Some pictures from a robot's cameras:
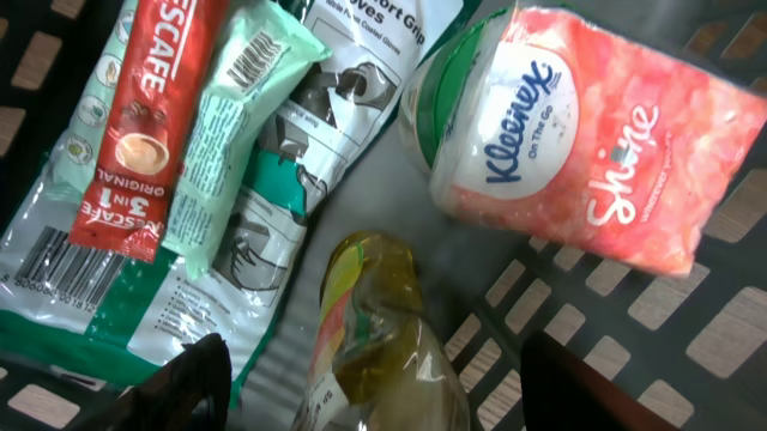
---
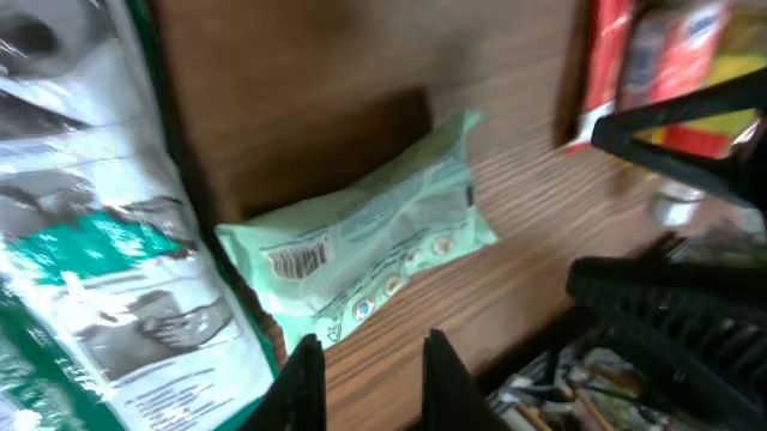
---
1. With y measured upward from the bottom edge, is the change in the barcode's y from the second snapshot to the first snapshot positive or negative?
positive
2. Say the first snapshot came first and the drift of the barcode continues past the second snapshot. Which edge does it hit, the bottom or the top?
the bottom
